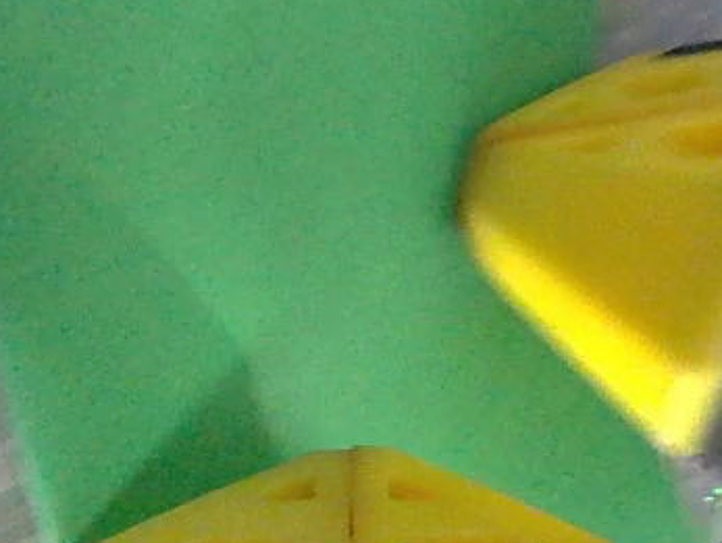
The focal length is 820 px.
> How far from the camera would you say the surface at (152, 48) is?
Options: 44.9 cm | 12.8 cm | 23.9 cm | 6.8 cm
6.8 cm
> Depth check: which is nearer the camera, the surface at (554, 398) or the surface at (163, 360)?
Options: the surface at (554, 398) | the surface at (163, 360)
the surface at (163, 360)
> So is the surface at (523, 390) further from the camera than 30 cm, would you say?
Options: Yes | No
No
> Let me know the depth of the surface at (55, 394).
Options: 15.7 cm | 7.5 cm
7.5 cm
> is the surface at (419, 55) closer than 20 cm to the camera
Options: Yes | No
Yes
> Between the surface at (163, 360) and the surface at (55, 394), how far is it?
1.2 cm.
